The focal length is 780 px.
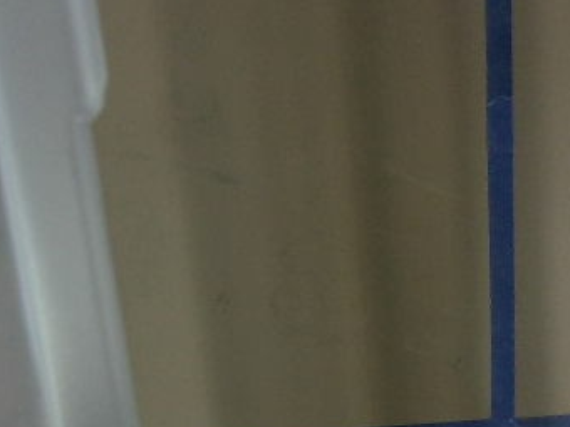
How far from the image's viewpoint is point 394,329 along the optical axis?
31.9 cm

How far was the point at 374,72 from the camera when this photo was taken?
30.5 centimetres

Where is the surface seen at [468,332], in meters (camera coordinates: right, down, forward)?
(0.076, 0.049, 0.320)

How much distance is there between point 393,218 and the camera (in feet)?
1.03

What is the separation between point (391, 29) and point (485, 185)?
7.1cm

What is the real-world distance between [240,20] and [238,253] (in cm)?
8.9

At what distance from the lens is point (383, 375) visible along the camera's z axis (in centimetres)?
32.2

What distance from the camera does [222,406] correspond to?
12.66 inches

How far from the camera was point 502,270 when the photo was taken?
0.32 meters

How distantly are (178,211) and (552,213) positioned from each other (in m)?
0.15

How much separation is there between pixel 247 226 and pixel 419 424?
112 mm

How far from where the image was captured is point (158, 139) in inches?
12.02

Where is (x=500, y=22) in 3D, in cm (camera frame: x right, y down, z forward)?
(8.1, -7.2, 30.3)

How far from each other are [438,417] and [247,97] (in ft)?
0.51

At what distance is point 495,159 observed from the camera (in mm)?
311

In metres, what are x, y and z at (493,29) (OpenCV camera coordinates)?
(0.079, -0.069, 0.304)

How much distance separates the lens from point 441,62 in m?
0.30
